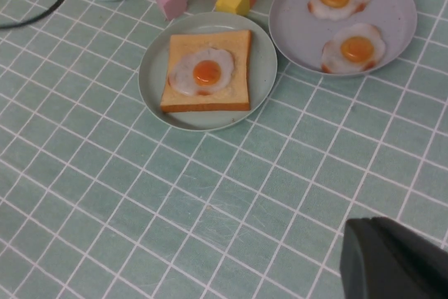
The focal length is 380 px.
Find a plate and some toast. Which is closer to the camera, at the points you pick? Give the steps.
Plate: at (208, 22), depth ≈ 55.2 cm
Toast: at (229, 100), depth ≈ 47.2 cm
Compare the depths: 47.2 < 55.2
Answer: toast
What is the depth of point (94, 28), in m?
0.60
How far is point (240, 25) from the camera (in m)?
0.53
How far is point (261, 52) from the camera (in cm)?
51.2
